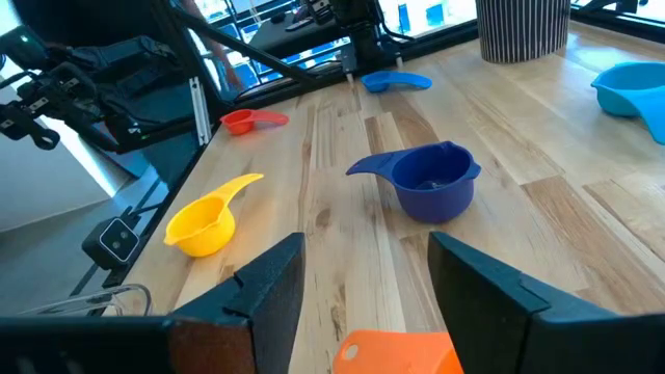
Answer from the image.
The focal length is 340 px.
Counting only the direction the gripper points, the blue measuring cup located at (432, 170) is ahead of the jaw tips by 23.3 cm.
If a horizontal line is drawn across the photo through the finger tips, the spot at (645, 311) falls below it.
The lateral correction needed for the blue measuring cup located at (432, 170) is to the right.
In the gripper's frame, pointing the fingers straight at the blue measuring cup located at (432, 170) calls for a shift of 8.5 cm to the right and 4.9 cm down.
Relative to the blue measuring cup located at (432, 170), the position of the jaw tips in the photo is lower.
